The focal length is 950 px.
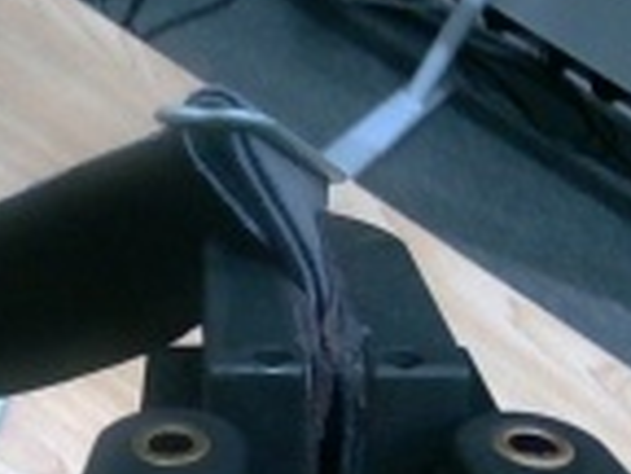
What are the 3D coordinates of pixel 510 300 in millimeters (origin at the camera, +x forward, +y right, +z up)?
(498, 97, -33)

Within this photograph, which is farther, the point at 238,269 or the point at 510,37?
the point at 510,37

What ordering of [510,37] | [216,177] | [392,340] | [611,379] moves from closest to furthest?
[392,340] < [216,177] < [611,379] < [510,37]

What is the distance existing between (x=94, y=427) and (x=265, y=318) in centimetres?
27.3

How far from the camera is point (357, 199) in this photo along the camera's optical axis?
1.709 ft

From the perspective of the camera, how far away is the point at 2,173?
0.41 meters

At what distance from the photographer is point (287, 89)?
1.69m

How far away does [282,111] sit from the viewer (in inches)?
64.52

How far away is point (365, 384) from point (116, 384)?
295 mm

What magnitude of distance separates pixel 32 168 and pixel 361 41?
5.088 ft

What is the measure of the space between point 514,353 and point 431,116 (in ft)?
4.49

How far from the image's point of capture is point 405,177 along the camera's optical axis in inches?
63.84

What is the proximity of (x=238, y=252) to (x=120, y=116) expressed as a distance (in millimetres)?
387

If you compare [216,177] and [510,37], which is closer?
[216,177]

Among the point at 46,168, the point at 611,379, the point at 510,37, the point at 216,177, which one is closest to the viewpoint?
the point at 216,177

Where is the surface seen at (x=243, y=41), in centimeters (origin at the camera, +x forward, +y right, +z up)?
(175.0, -13.7, 35.7)

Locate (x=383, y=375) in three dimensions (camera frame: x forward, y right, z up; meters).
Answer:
(0.080, 0.005, -0.011)

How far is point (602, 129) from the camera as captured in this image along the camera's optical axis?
2007 millimetres

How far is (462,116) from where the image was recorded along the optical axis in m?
1.85

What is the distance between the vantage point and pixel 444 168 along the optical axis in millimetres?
1693

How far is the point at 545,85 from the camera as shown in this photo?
2.06 metres

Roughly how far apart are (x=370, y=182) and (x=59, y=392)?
1251 millimetres
